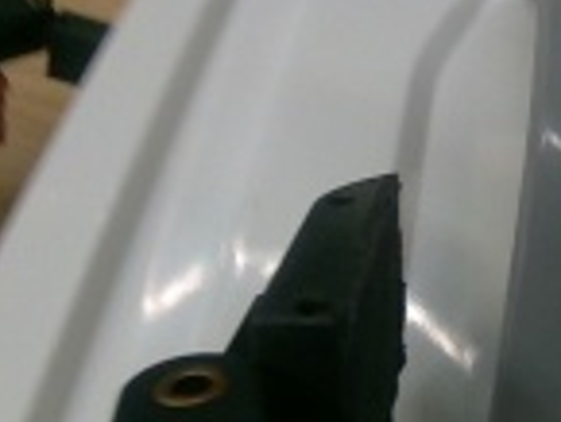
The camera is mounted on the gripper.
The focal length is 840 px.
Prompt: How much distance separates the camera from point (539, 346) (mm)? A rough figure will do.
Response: Approx. 87 mm.

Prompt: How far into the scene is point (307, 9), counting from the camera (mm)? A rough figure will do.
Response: Approx. 203 mm.

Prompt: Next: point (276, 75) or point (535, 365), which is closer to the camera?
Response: Point (535, 365).

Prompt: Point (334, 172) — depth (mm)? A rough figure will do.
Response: Approx. 179 mm.

